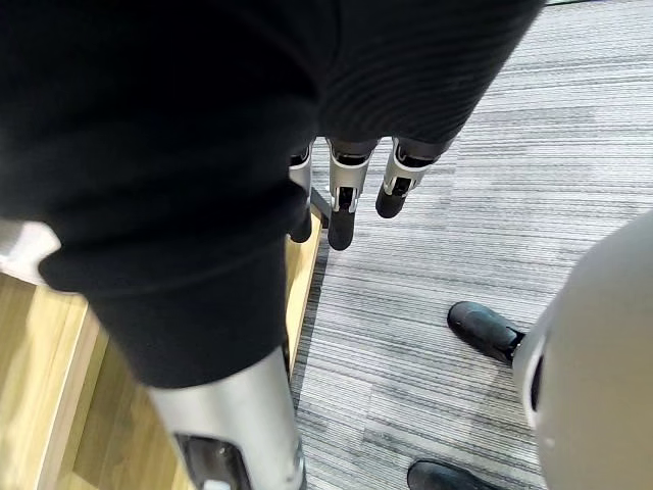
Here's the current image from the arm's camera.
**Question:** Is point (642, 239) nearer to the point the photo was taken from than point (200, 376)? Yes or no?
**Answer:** no

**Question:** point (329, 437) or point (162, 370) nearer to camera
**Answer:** point (162, 370)

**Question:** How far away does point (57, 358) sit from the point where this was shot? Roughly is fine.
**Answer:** 9 inches

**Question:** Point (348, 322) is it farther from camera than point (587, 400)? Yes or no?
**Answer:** yes

